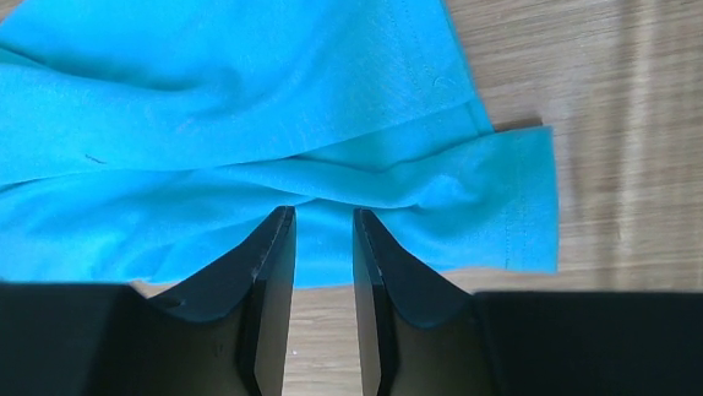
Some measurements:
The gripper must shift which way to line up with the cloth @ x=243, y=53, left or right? Left, no doubt.
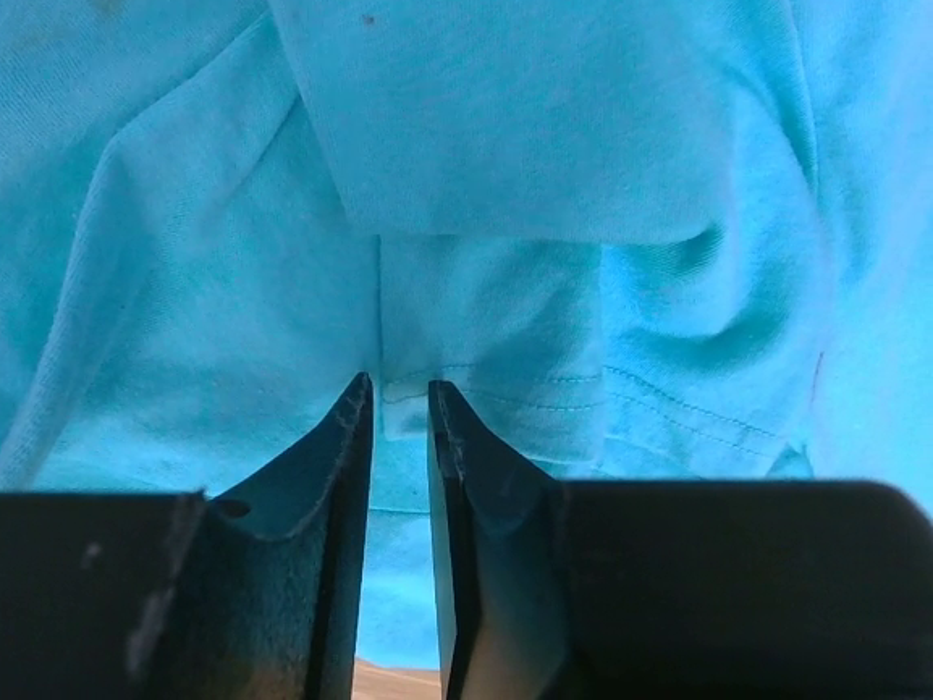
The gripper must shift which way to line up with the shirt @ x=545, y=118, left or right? Right, no doubt.
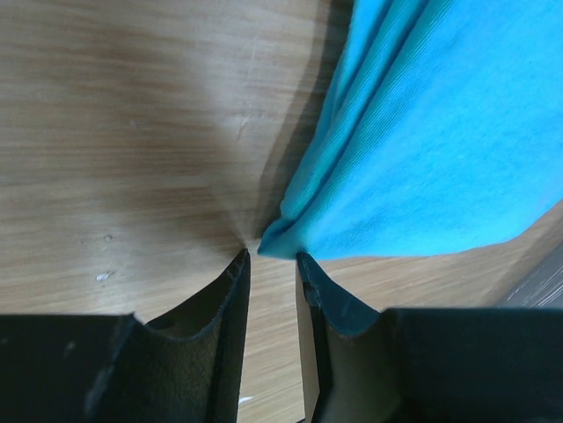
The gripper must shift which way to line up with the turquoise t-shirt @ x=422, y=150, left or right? Right, no doubt.
